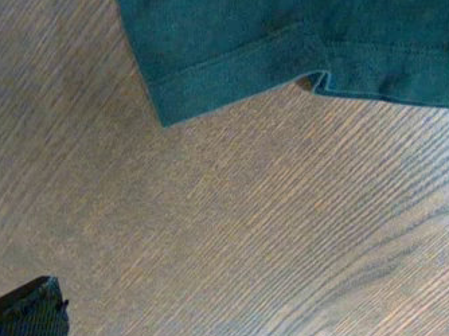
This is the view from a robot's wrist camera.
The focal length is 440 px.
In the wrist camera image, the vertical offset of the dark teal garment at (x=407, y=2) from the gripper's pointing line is 47 millimetres up.
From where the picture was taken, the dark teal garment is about 196 millimetres away.
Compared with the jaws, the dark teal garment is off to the right.
